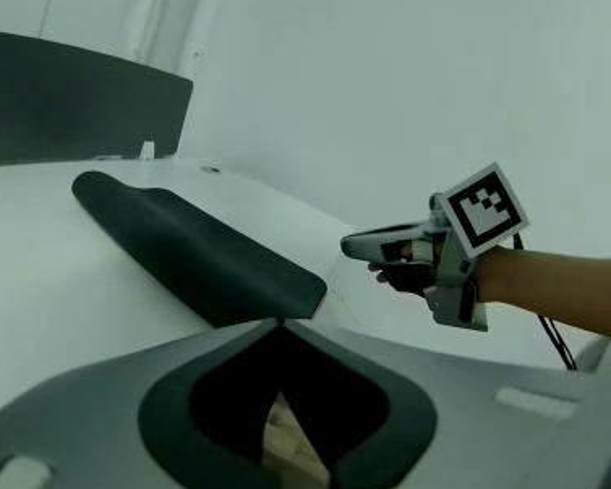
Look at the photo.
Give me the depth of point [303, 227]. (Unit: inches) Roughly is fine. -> ~23 inches
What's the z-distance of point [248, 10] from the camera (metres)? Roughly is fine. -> ~0.59 metres
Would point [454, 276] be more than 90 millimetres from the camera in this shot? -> Yes
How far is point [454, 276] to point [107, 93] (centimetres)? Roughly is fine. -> ~68 centimetres
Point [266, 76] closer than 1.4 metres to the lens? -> Yes
